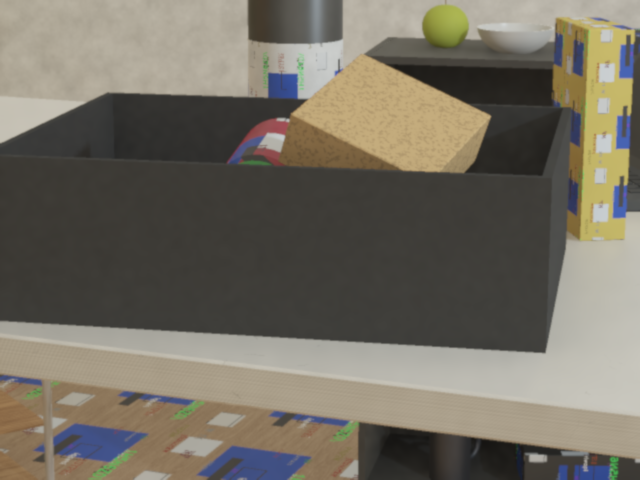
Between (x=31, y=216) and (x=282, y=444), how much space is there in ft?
7.597

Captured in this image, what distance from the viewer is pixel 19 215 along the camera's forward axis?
45.88 inches

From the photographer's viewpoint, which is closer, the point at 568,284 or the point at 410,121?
the point at 410,121

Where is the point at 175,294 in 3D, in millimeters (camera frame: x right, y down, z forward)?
(-101, 38, 1157)

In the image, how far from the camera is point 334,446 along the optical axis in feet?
11.232

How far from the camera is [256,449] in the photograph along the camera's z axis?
11.173 ft

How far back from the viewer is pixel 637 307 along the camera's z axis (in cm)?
122.7

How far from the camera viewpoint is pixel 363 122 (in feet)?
3.820

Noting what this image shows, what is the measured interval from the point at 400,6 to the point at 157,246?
3570 millimetres

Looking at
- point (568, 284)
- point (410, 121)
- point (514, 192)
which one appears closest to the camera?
point (514, 192)

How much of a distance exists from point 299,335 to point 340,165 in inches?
4.76

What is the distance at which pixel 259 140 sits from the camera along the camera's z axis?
1300 mm

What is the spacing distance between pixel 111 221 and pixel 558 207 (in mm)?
323

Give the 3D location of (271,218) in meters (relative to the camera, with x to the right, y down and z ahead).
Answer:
(-0.033, -0.015, 1.131)

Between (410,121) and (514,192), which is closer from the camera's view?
(514,192)

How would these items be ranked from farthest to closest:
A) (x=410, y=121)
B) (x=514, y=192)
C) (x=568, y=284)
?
1. (x=568, y=284)
2. (x=410, y=121)
3. (x=514, y=192)

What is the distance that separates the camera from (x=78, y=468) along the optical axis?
3.300 m

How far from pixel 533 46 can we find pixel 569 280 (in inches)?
51.86

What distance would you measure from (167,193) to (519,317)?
254 millimetres

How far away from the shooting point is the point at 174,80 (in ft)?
15.843

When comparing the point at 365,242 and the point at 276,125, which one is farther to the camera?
the point at 276,125

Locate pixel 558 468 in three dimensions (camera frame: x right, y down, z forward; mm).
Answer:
(386, 369, 2689)

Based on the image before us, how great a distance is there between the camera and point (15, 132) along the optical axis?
1.940 metres
